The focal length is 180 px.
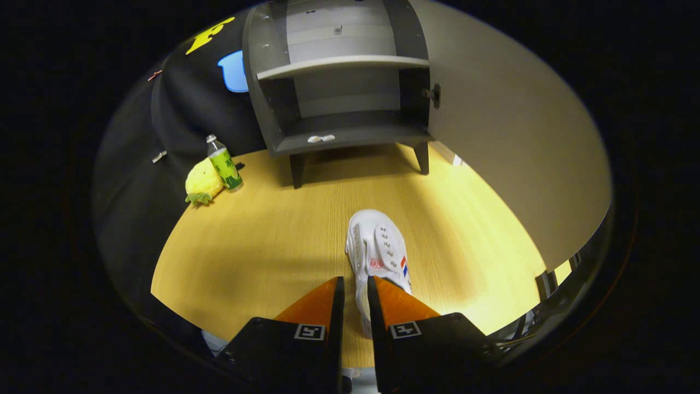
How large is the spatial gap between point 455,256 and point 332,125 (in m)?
0.43

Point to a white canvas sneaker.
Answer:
[377, 254]

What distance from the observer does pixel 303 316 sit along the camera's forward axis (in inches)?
3.31

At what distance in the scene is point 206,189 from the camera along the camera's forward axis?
38.8cm

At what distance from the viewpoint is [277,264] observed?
275 millimetres

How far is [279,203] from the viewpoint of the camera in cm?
39.0

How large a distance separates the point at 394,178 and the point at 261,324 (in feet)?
1.37

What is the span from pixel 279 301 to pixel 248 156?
64.2 cm

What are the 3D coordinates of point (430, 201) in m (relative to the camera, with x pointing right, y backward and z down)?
(0.162, -0.359, -0.008)

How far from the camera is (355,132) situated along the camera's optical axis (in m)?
0.36

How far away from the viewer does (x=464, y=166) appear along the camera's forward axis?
0.45 m

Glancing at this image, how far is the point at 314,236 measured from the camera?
316 mm

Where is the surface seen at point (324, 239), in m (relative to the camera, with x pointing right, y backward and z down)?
(-0.055, -0.311, 0.072)

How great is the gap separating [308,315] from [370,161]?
464 mm

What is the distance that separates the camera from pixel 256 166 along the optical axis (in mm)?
542

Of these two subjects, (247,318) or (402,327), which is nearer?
(402,327)

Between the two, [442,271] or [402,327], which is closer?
[402,327]

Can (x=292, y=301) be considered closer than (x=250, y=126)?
Yes
